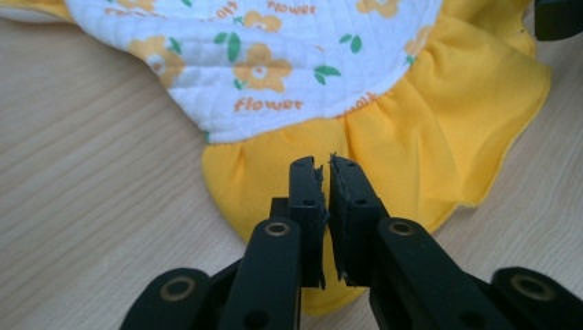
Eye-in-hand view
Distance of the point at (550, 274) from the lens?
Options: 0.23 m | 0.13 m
0.13 m
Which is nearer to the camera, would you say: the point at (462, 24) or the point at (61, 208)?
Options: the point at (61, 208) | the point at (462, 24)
the point at (61, 208)
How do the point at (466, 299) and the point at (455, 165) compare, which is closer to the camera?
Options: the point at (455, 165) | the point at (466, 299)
the point at (466, 299)
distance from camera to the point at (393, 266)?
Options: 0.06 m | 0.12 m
0.06 m
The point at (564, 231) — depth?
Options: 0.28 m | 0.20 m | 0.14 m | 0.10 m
0.14 m
